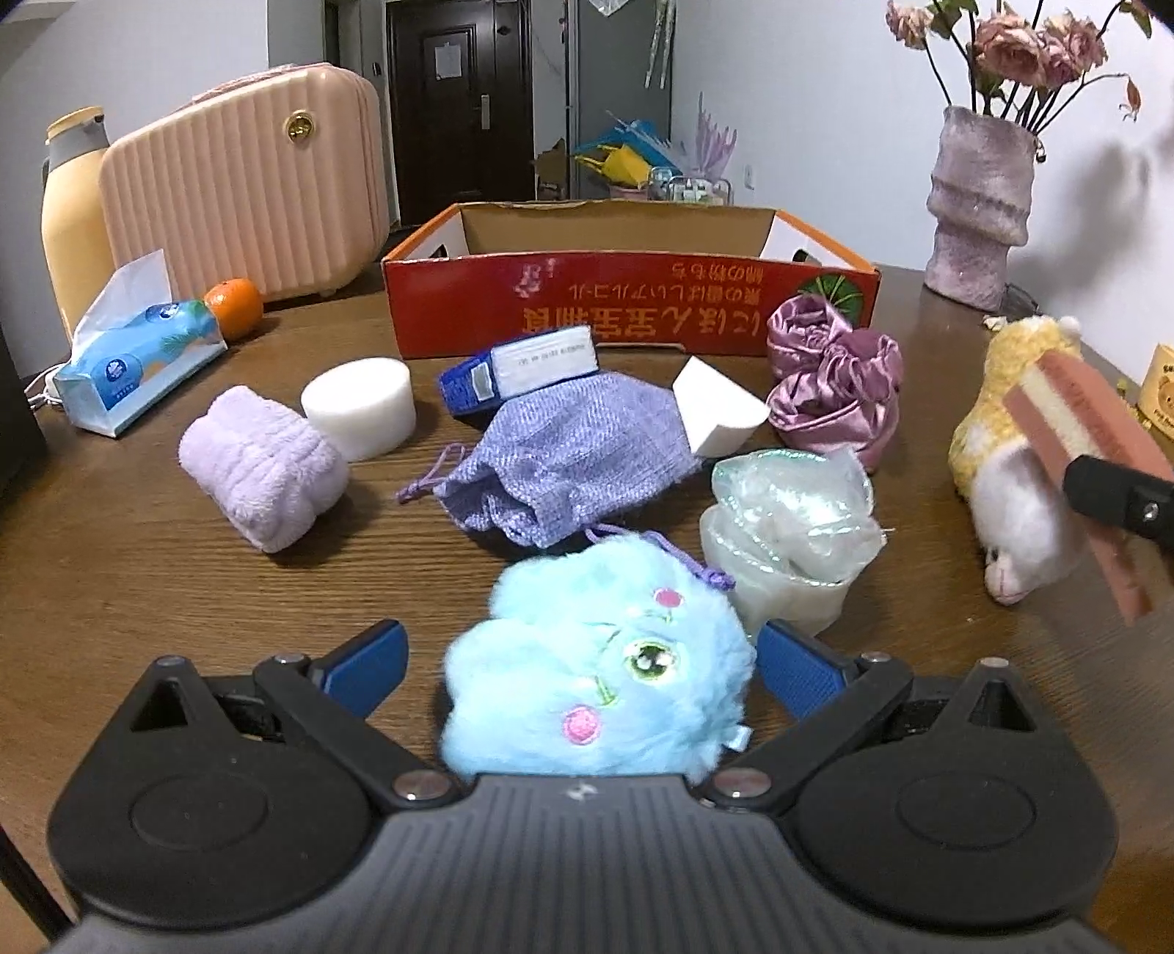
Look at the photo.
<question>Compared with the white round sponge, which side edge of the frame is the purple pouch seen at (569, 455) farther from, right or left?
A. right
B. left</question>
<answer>B. left</answer>
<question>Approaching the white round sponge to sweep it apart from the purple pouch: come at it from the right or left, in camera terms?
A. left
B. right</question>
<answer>B. right</answer>
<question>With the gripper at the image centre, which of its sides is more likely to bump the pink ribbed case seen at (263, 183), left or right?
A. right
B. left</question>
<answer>B. left</answer>
